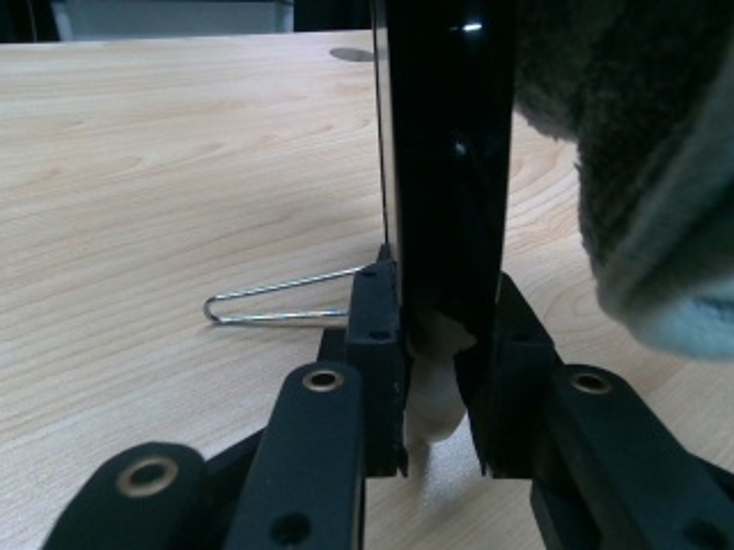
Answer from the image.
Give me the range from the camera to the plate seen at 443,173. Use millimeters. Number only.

68

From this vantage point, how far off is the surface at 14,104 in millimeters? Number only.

329

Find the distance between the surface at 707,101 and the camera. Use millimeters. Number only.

69

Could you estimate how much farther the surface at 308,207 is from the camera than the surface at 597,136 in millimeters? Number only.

186

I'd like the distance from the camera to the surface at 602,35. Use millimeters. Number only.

83

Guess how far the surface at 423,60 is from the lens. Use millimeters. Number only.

61

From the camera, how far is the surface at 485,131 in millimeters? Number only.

64

